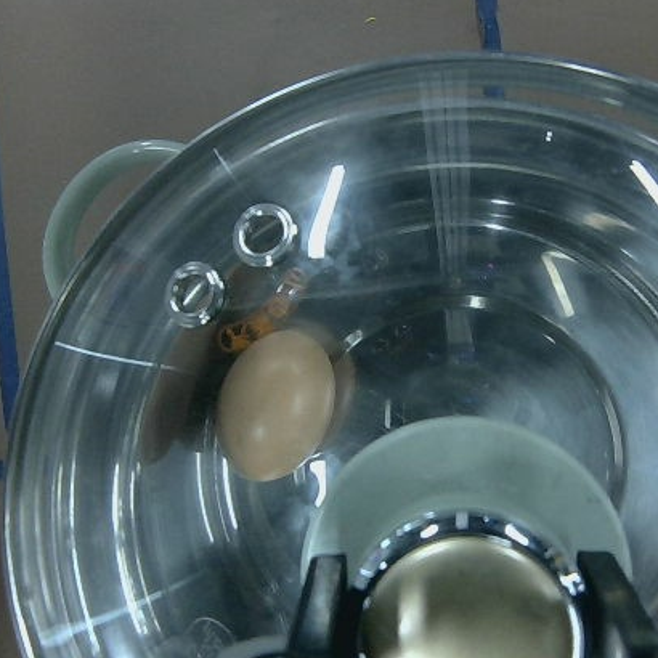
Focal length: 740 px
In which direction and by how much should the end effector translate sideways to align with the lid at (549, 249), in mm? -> right by 38 mm
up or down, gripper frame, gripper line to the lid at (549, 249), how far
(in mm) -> up by 76 mm
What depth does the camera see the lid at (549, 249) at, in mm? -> ~257 mm
